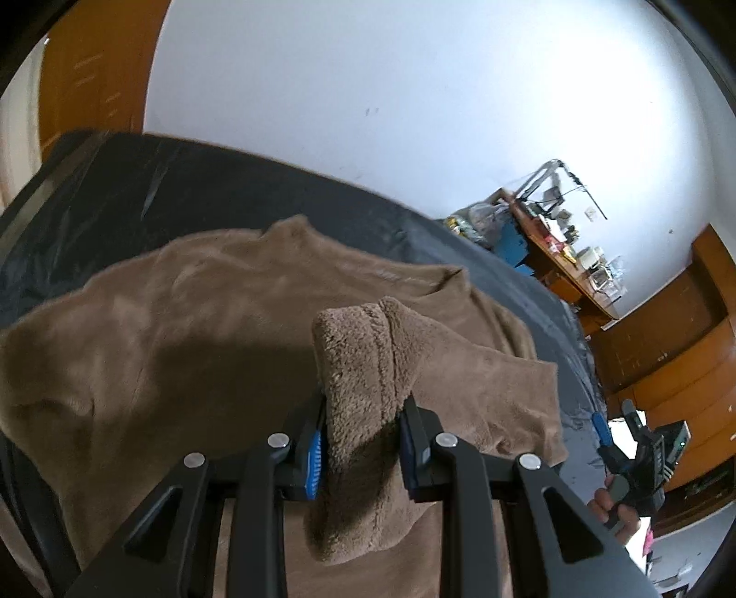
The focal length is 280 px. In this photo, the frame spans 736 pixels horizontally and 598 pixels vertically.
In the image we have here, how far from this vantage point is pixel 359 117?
1142 millimetres

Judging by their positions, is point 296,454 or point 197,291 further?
point 197,291

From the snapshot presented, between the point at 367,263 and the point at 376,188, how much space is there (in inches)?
53.85

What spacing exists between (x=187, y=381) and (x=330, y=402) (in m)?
0.14

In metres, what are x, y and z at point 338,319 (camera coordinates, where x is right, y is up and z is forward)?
(-0.009, -0.003, 0.109)

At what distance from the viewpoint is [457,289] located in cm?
37.7

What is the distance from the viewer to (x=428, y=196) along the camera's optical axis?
1559mm

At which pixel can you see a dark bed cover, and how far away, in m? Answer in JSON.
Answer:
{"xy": [193, 184], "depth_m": 0.274}

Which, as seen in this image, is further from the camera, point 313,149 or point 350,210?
point 313,149

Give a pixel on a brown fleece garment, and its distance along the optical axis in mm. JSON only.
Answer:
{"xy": [193, 331], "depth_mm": 197}

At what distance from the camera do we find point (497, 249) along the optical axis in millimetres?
1562

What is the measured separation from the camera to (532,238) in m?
1.27

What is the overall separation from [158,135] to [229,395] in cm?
41.1

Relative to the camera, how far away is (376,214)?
15.81 inches

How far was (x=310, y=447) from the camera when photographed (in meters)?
0.08

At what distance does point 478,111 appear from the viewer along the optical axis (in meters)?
1.06

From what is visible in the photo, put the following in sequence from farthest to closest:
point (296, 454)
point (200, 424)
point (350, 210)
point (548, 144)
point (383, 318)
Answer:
point (548, 144), point (350, 210), point (200, 424), point (383, 318), point (296, 454)

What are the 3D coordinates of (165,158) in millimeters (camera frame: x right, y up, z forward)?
(-266, 209, 271)

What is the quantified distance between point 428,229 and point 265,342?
335 mm
